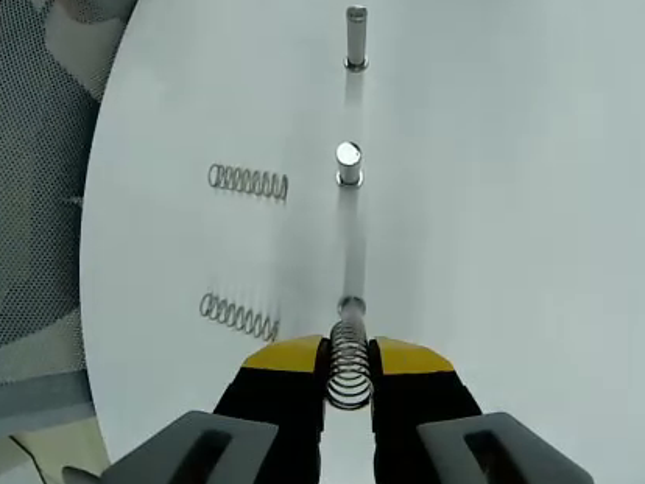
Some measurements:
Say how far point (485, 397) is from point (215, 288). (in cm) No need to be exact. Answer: It's about 20 centimetres.
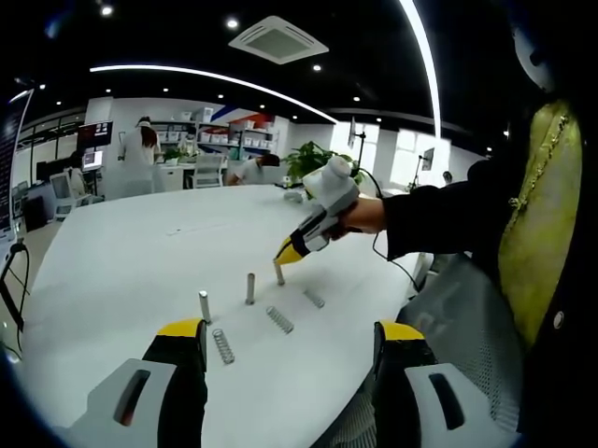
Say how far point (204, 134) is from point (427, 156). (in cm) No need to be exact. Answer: It's about 525 centimetres.
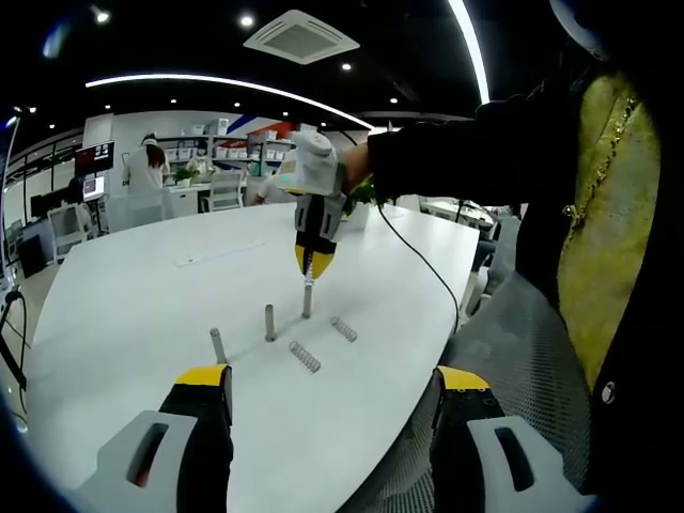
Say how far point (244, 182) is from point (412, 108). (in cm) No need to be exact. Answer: It's about 404 centimetres.
